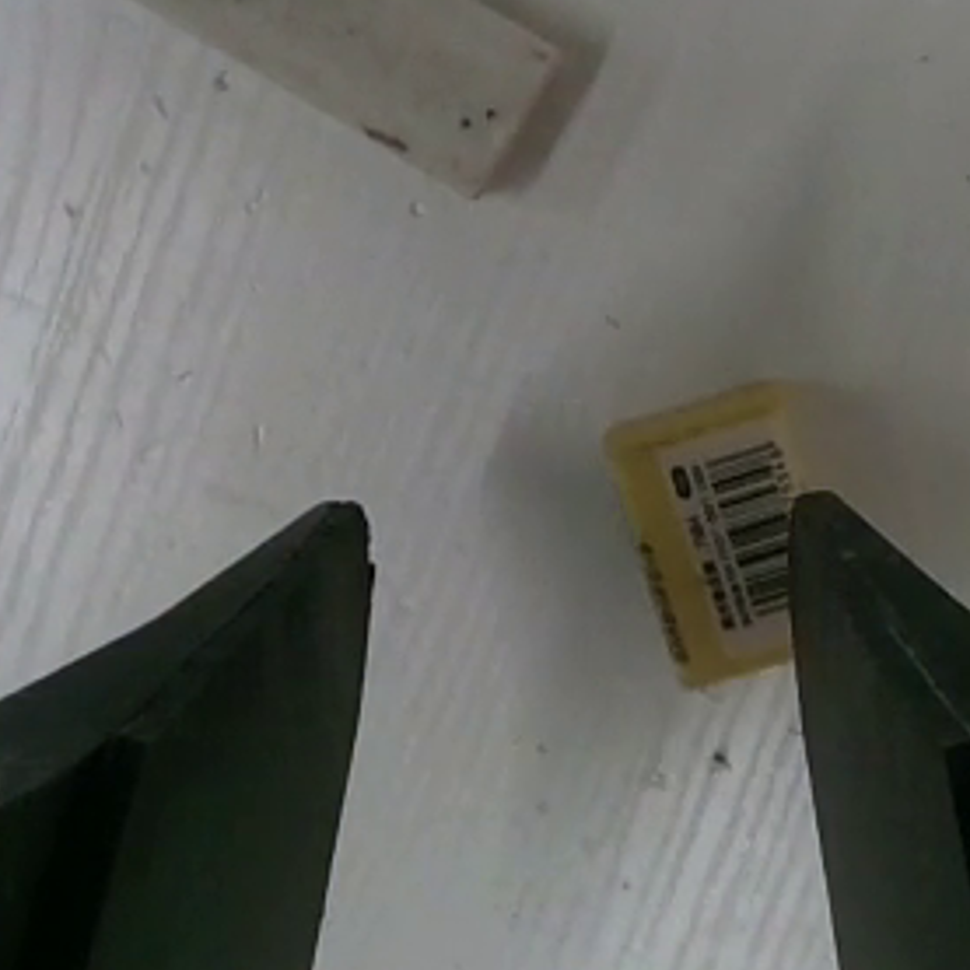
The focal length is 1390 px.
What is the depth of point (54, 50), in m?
0.17
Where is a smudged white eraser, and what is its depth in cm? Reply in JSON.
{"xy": [323, 5], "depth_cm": 15.9}
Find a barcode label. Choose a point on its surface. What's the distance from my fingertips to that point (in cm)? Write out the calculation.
Where the fingertips would meet: at (578, 532), depth ≈ 14.9 cm
Barcode label: at (709, 527), depth ≈ 16.5 cm
Ahead = object depth − fingertip depth = 16.5 − 14.9 = 1.6 cm
Right of the fingertips ≈ 1.5 cm
Down from the fingertips ≈ 0.1 cm
Total distance = √(ahead² + right² + down²) = √(1.6² + 1.5² + 0.1²) = 2.2 cm
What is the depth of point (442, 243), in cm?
17.3
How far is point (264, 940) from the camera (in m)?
0.10
